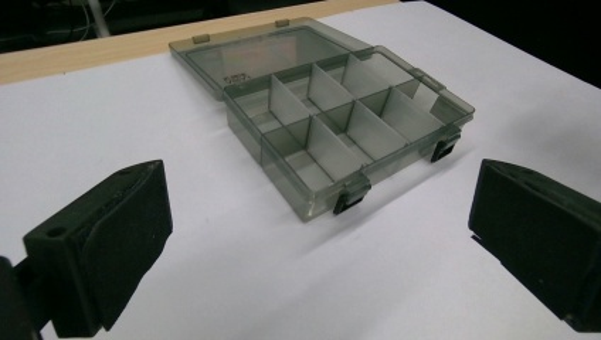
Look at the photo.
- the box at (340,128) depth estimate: 291 mm
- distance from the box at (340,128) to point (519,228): 223 mm
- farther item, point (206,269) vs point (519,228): Point (206,269)
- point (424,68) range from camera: 410 mm
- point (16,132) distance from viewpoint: 252 mm
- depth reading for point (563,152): 333 mm
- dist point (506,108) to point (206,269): 386 mm
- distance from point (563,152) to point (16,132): 528 mm
